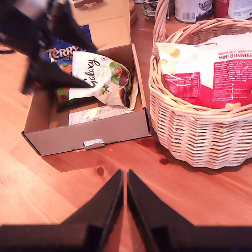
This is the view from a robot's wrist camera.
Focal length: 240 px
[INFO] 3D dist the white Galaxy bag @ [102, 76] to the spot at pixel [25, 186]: 9.3 in
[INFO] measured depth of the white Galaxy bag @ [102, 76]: 17.7 in
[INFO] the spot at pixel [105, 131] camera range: 14.8 in
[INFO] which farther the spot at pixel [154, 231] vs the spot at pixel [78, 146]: the spot at pixel [78, 146]
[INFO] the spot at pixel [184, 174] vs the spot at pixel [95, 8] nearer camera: the spot at pixel [184, 174]
